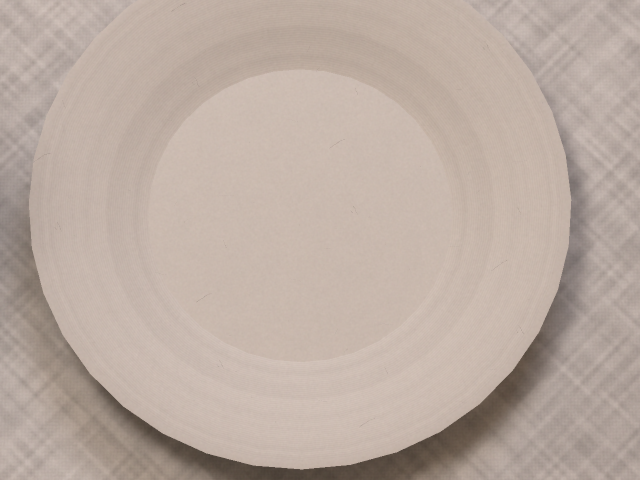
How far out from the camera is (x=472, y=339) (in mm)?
961

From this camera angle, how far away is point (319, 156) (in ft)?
3.245

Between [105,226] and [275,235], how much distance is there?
63mm

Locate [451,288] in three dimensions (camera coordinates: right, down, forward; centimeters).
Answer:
(4.8, 1.8, 97.3)

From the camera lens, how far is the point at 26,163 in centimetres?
99.2

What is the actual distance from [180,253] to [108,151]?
0.151ft

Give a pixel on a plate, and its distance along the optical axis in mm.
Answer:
(300, 220), 982 mm

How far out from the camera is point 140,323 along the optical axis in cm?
96.5

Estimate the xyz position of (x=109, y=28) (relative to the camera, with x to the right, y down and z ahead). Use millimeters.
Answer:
(-78, -78, 984)

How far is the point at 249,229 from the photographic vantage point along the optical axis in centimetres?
98.1

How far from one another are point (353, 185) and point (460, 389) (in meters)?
0.090

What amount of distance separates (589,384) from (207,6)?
7.83 inches

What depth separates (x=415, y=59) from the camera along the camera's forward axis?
992 mm

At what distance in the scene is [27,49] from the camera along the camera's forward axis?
3.292ft

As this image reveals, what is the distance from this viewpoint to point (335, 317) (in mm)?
973
